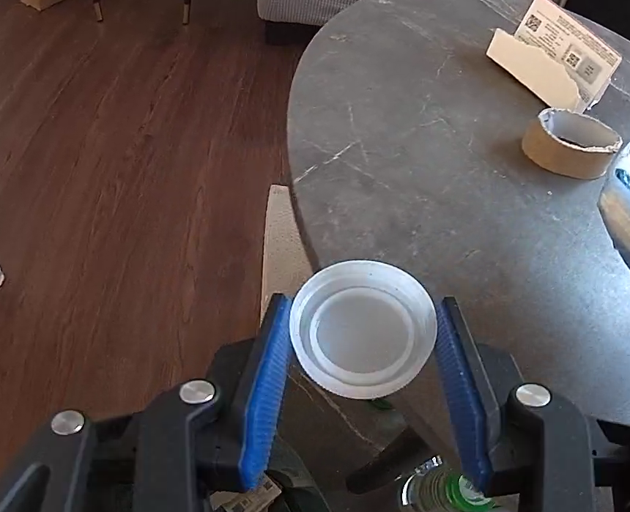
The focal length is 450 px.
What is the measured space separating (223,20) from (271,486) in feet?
3.998

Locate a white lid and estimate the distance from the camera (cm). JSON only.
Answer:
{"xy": [365, 328], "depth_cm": 12.5}

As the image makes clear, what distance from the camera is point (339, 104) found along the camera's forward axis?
0.219 metres

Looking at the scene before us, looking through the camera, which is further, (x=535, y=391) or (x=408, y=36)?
(x=408, y=36)

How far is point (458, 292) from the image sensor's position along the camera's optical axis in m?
0.165

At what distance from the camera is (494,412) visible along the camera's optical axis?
3.02 inches

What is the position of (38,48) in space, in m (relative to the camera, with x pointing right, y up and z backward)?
(-0.842, 0.569, -1.046)

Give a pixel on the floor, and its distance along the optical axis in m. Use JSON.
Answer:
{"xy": [89, 178], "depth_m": 0.821}

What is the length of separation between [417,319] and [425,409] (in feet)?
0.119

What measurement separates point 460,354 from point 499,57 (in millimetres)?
241

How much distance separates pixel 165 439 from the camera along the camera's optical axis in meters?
0.071

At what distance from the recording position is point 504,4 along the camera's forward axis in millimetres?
339

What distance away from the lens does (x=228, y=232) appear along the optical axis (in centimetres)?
79.7

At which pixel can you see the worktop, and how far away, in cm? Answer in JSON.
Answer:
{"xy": [440, 163], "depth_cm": 20.4}

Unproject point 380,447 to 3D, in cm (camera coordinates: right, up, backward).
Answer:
(7.1, -22.7, -49.5)

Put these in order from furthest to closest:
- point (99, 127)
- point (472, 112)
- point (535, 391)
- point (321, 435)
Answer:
point (99, 127) > point (321, 435) > point (472, 112) > point (535, 391)

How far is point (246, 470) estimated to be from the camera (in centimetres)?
7.3

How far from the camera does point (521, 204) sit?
0.642 feet

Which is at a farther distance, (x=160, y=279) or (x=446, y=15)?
(x=160, y=279)

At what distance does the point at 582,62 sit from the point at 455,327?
23.4 cm
